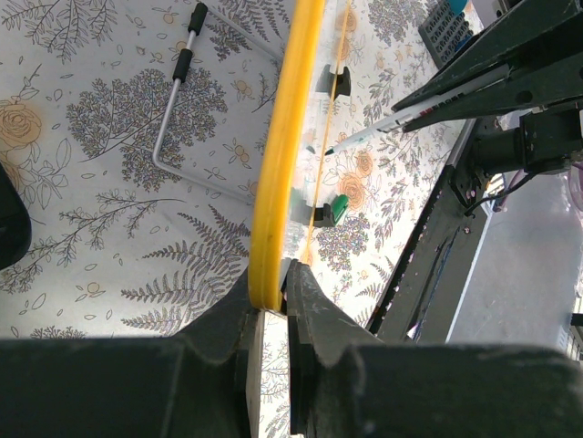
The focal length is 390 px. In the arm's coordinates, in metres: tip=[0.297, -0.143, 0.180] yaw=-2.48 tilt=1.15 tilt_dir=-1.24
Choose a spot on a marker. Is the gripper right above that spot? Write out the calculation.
Marker: at (394, 122)
Going straight down, the gripper lands at: (142, 280)
Offset right in the picture ~ 0.119 m
Offset up in the picture ~ 0.104 m
Picture right, in the arm's axes = (cos(yaw), sin(yaw)) = (cos(-2.48), sin(-2.48)) = (-0.789, -0.614)
Picture up, in the arm's axes = (-sin(yaw), cos(yaw)) = (0.614, -0.789)
Move = offset right * picture right + offset up * picture up = 0.119 * (-0.789, -0.614) + 0.104 * (0.614, -0.789) = (-0.030, -0.155) m
Target = tip + move = (0.297, -0.143) + (-0.030, -0.155) = (0.267, -0.298) m
Distance to move = sqrt((-0.030)**2 + (-0.155)**2) = 0.158 m
Lined up (within 0.02 m)? 0.158 >= 0.02, so no
